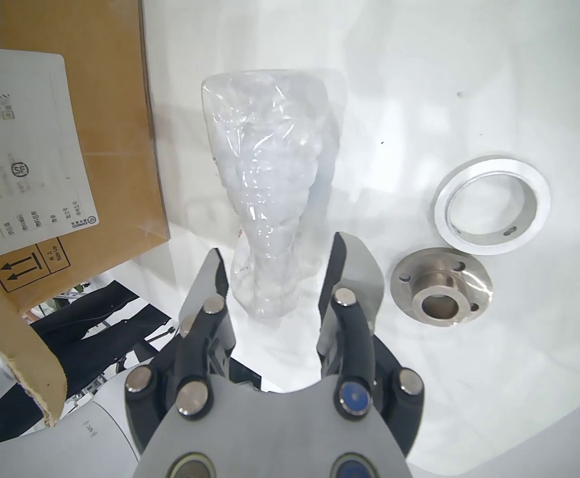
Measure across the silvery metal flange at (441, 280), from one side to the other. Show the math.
Real size ≈ 4.8 cm
Opposite edges: (441, 247), (441, 326)
Size in pixels = 326 - 247 = 79 px
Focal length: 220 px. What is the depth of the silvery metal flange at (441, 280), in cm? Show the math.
Depth = focal length * real size / size in pixels = 220 * 4.8 / 79 = 13.4 cm
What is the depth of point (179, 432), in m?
0.056
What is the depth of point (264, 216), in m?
0.117
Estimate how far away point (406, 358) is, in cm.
18.8
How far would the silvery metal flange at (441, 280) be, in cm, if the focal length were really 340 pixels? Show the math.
Depth = focal length * real size / size in pixels = 340 * 4.8 / 79 = 20.7 cm
